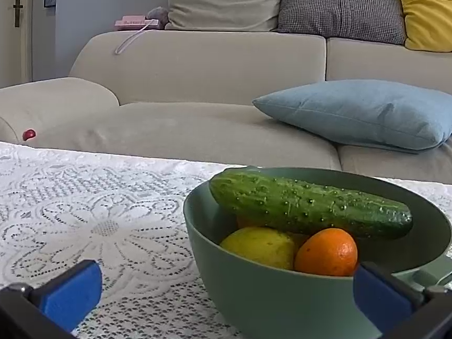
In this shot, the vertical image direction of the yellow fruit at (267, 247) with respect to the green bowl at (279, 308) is up.
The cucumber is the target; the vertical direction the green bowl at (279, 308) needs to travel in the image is up.
